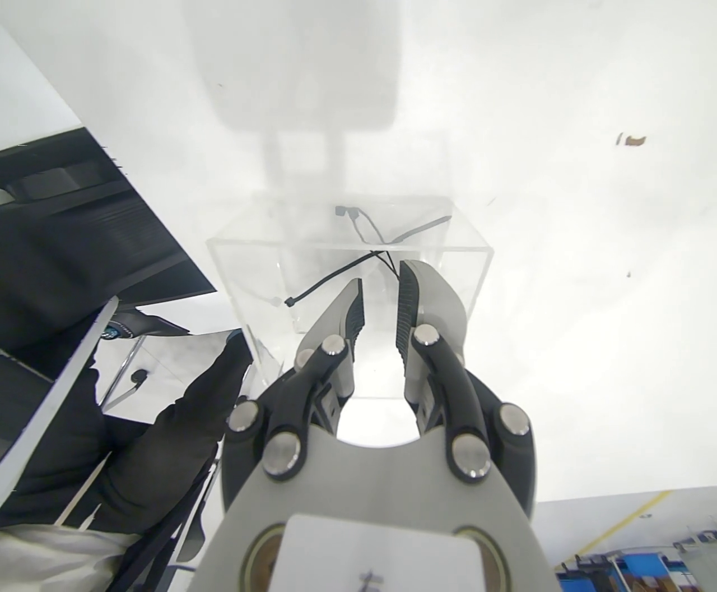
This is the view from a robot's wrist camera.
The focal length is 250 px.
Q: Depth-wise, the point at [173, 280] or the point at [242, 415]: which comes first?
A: The point at [242, 415] is closer.
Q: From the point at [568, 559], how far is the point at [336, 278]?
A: They're about 6.160m apart.
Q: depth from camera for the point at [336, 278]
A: Maybe 0.139m.
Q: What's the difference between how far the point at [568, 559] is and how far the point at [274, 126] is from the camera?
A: That's about 3.572m.
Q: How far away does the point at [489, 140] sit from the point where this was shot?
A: I'd say 0.102m.
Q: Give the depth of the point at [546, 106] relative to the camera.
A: Roughly 0.096m.
